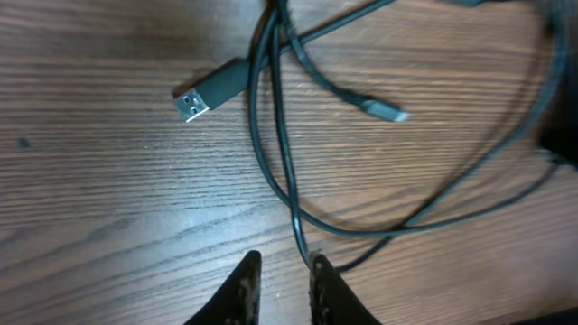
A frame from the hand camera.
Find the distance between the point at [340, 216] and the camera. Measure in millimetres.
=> 197 millimetres.
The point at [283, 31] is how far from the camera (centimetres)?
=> 13.8 centimetres.
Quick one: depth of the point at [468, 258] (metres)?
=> 0.258 metres.
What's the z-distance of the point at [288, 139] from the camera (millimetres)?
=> 162 millimetres.
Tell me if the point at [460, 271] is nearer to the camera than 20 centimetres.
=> No.
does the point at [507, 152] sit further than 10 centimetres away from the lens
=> Yes.
